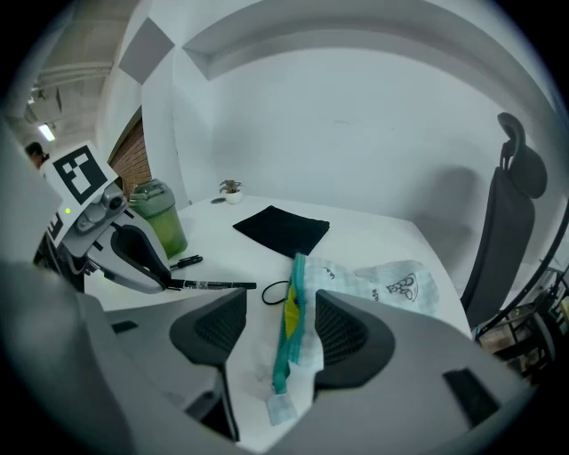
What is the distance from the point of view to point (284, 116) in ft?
1.35

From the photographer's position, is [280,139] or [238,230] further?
[280,139]

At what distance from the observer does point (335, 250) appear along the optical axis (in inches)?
9.97

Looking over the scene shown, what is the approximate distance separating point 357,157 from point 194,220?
0.57 metres

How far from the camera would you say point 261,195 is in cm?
59.9

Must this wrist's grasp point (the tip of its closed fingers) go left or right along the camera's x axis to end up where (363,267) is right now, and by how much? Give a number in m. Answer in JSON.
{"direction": "right", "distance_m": 0.147}

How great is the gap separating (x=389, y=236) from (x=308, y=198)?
1.065 ft

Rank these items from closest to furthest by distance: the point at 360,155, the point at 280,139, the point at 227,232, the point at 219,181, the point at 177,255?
the point at 177,255 → the point at 227,232 → the point at 360,155 → the point at 280,139 → the point at 219,181

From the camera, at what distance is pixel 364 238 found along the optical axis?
0.28m

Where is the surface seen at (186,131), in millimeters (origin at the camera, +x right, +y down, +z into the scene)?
(-408, -392, 421)

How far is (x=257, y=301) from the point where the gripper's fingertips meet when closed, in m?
0.08

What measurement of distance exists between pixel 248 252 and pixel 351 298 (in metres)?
0.21

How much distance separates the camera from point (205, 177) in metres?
0.58

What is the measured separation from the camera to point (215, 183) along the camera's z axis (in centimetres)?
64.0

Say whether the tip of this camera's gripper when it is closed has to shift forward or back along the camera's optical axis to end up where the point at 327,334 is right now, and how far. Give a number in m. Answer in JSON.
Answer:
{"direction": "back", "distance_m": 0.036}

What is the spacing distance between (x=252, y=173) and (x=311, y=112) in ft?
1.12

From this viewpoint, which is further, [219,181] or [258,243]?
[219,181]

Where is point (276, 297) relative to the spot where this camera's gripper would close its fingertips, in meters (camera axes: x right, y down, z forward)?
(-0.004, 0.047, 0.064)

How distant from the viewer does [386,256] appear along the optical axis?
22.9cm

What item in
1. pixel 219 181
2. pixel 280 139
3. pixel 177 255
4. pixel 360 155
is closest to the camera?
pixel 177 255

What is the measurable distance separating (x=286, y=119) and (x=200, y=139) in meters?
0.40

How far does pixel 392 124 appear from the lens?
0.990ft

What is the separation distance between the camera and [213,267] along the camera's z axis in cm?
21.5

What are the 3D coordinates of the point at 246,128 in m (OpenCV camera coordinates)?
(-0.153, -0.397, 0.476)

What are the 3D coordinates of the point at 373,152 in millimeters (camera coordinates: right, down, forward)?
(302, -242, 369)

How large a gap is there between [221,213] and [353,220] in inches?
15.62

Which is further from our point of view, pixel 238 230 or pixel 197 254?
pixel 238 230
